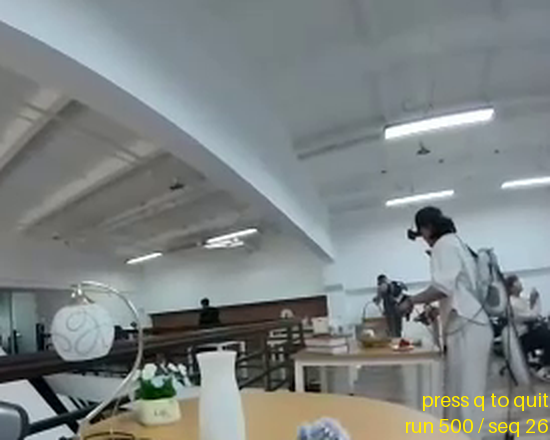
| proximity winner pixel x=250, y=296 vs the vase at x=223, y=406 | the vase at x=223, y=406 |
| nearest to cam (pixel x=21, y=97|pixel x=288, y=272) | pixel x=21, y=97 |
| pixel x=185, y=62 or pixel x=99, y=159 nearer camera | pixel x=185, y=62 |
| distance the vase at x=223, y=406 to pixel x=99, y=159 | 435 cm |
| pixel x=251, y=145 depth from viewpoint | 279 cm |
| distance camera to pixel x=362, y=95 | 366 cm |
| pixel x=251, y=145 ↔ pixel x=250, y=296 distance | 404 cm |
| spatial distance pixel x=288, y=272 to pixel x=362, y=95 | 374 cm |
